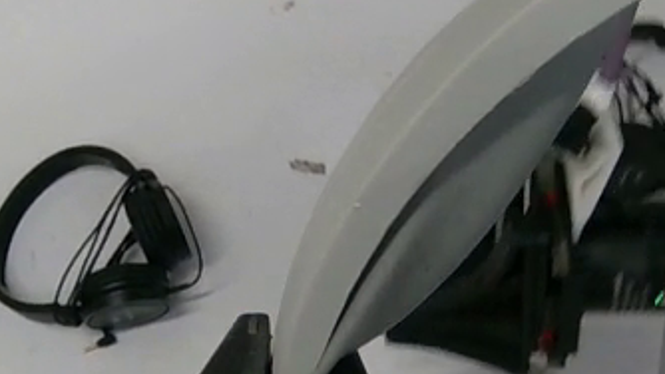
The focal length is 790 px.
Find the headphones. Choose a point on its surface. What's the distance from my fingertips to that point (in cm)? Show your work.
Where the fingertips would meet: pixel (296, 337), depth ≈ 14.9 cm
Headphones: pixel (122, 293), depth ≈ 56.8 cm
Ahead = object depth - fingertip depth = 56.8 - 14.9 = 41.9 cm
Right of the fingertips ≈ -14.4 cm
Down from the fingertips ≈ 1.5 cm
Straight-line distance = √(ahead² + right² + down²) = √(41.9² + (-14.4)² + 1.5²) = 44.3 cm
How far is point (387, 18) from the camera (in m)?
0.714
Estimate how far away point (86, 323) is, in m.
0.578
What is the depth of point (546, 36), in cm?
8.6
